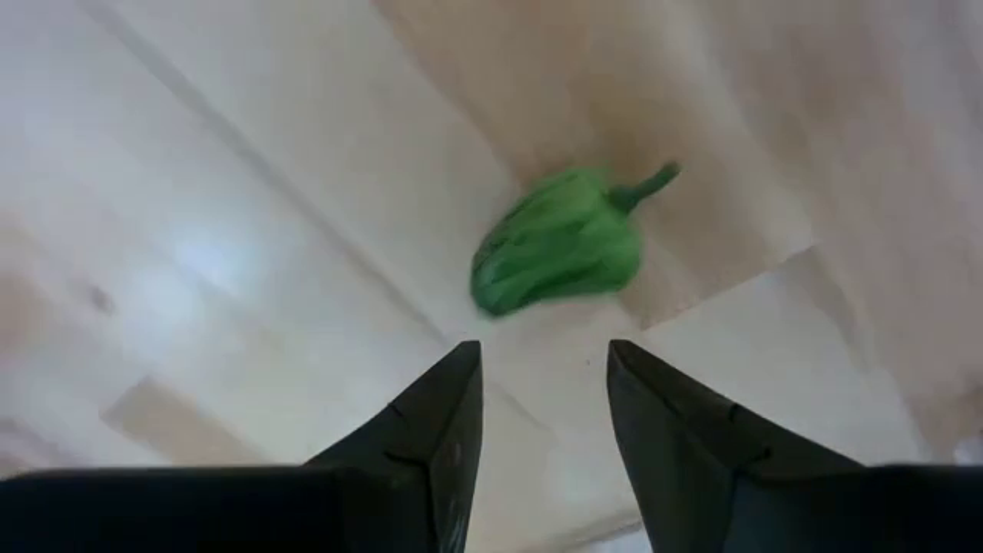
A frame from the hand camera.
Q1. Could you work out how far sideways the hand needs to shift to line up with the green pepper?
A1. right: 0.1 inches

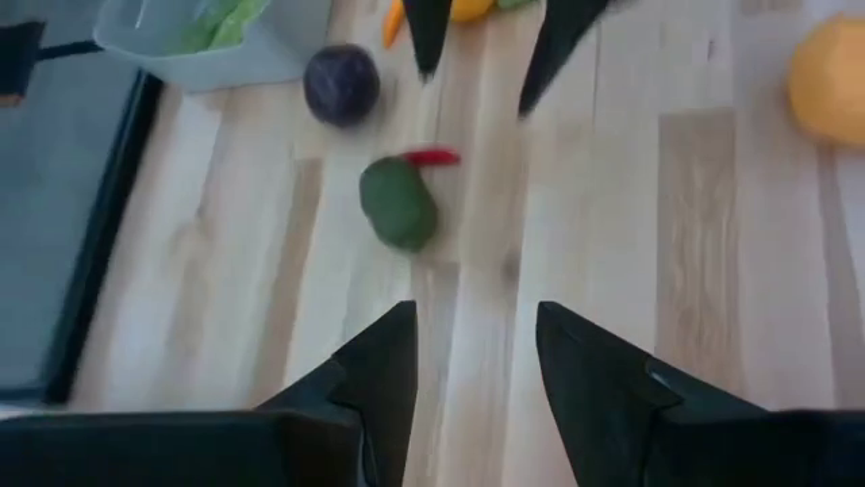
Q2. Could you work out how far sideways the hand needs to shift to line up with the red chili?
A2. left: 0.5 inches

